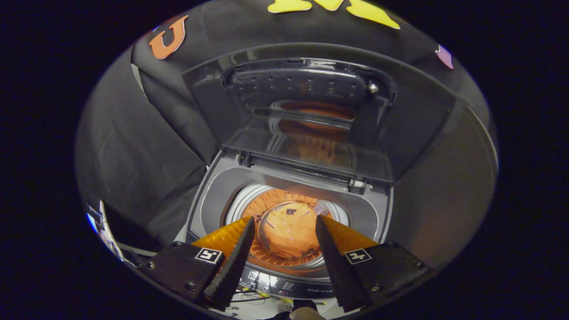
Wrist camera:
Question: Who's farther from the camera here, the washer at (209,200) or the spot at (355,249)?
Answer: It's the washer at (209,200).

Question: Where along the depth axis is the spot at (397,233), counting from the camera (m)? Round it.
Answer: The spot at (397,233) sits about 0.15 metres away.

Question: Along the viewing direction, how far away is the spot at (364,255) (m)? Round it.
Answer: Its depth is about 0.06 metres.

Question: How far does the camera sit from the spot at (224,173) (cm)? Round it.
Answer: The depth is 26 centimetres.

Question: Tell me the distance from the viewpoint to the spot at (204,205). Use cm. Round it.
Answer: The camera is 22 centimetres from the spot at (204,205).

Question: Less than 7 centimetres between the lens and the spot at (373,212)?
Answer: No

